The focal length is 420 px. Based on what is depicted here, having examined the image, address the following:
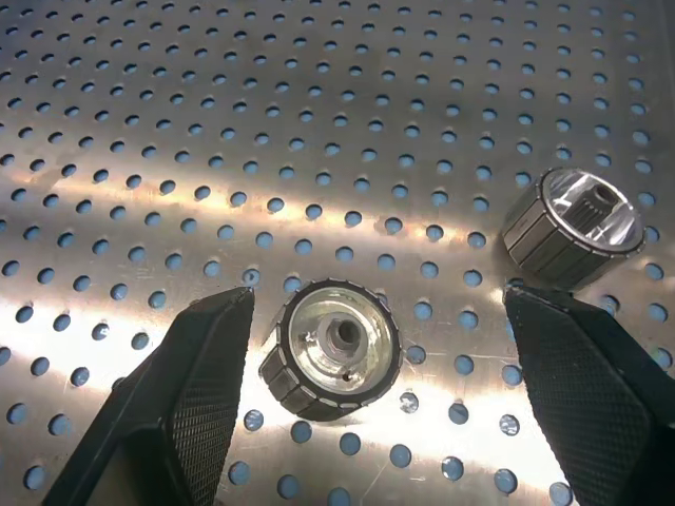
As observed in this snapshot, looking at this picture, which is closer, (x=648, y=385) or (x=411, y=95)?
(x=648, y=385)

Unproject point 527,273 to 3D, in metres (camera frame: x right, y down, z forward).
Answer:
(0.080, 0.011, 0.168)

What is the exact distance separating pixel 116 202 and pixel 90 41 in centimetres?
12.1

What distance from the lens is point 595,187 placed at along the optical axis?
16.2cm

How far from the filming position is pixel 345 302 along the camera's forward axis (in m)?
0.157

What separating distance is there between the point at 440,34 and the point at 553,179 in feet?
0.396

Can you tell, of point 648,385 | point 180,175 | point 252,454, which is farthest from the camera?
point 180,175

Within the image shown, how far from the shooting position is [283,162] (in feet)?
0.653

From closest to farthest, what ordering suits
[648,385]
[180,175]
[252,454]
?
1. [648,385]
2. [252,454]
3. [180,175]

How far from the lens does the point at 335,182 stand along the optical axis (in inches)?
7.62

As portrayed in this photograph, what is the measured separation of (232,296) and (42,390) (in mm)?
112

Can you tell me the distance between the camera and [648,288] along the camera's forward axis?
0.550ft

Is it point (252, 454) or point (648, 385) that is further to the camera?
point (252, 454)

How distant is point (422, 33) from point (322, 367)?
0.195m

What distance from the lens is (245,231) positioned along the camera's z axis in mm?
183

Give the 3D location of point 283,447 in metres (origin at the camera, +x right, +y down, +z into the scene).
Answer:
(-0.016, 0.070, 0.145)

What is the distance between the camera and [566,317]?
0.079 m

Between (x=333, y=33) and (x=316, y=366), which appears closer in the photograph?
(x=316, y=366)

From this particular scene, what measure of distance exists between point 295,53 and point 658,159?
0.191m

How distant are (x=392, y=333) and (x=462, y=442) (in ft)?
0.148

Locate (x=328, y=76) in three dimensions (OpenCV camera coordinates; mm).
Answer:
(0, -92, 223)

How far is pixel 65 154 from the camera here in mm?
205

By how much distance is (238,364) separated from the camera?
0.288 ft
